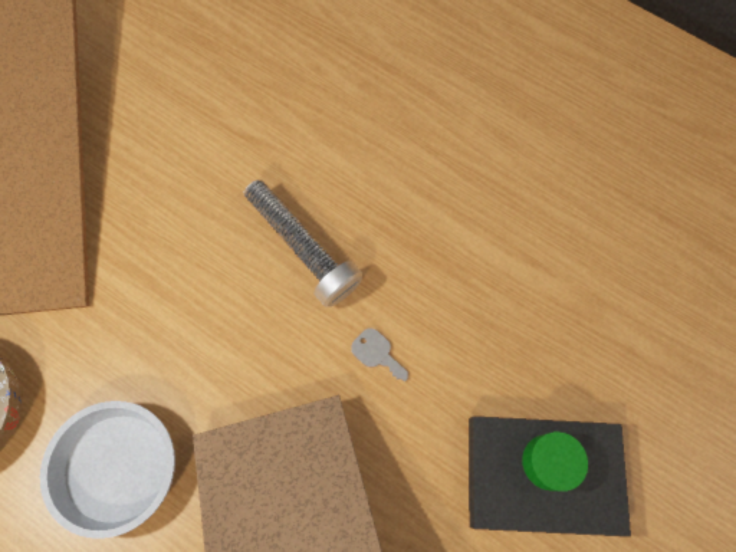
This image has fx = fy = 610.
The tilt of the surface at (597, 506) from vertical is 90 degrees.
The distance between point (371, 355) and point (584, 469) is 0.133m.
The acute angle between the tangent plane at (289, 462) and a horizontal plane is 20 degrees.
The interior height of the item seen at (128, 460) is 0.015m.
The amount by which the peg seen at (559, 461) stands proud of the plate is 0.018m.
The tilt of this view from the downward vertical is 19 degrees.
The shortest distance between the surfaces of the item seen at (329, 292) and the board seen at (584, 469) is 0.104m.
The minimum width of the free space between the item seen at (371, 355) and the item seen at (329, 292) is 0.024m.
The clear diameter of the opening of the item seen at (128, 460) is 0.063m.
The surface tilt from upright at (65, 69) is 79 degrees.
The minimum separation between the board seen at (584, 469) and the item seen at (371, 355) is 0.043m.
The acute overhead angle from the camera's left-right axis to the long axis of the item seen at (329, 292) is 49 degrees.
